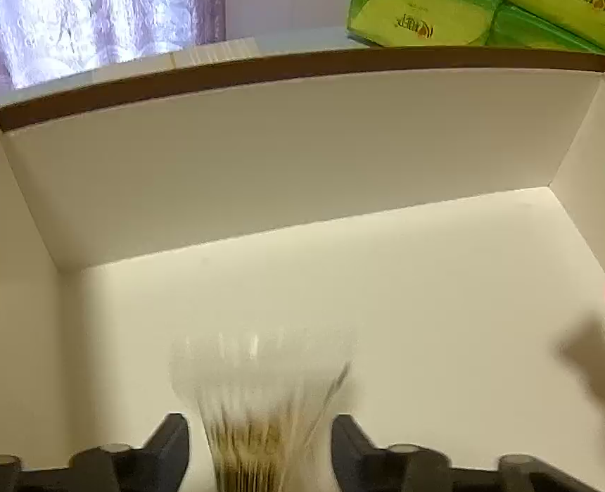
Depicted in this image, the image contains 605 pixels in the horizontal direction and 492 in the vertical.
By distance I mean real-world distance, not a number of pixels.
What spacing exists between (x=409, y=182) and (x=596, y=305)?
0.15 meters

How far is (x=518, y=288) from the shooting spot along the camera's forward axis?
30.0 cm

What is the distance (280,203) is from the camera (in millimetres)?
292

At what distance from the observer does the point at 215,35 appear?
4.181ft

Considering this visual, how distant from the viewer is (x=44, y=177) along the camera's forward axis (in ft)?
0.74

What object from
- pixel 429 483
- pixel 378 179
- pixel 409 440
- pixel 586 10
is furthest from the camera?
pixel 586 10

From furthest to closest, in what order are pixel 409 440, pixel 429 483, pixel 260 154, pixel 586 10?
pixel 586 10
pixel 260 154
pixel 409 440
pixel 429 483

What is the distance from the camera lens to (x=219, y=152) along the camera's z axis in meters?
0.25

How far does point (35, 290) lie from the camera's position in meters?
0.22

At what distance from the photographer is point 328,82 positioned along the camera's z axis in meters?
0.24

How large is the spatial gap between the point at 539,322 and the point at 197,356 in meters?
0.20

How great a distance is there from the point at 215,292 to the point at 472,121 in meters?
0.17

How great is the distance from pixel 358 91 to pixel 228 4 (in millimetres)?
1116

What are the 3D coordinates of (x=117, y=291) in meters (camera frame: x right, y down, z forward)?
(-0.102, 0.024, 0.276)

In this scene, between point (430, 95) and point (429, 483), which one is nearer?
point (429, 483)

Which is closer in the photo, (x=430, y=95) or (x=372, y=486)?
(x=372, y=486)

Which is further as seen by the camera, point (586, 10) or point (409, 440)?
point (586, 10)

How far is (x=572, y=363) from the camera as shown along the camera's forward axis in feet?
0.89

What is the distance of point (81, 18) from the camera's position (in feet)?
3.67

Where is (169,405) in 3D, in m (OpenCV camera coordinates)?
(-0.064, 0.076, 0.238)

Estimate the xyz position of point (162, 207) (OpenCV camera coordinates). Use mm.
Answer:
(-72, -21, 267)

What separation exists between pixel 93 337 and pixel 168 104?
0.415ft

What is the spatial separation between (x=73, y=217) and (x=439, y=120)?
200 millimetres
